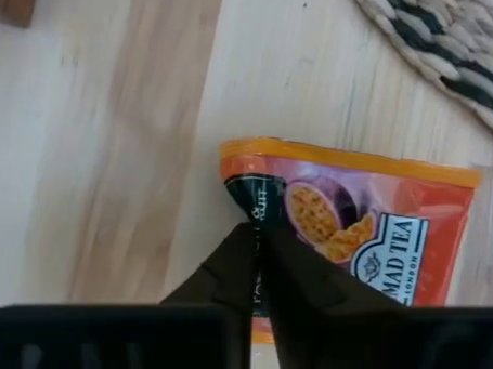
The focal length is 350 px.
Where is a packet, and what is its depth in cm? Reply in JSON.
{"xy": [373, 207], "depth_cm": 9.3}
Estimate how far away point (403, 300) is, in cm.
9.9
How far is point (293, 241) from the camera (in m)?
0.09
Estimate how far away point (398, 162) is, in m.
0.09
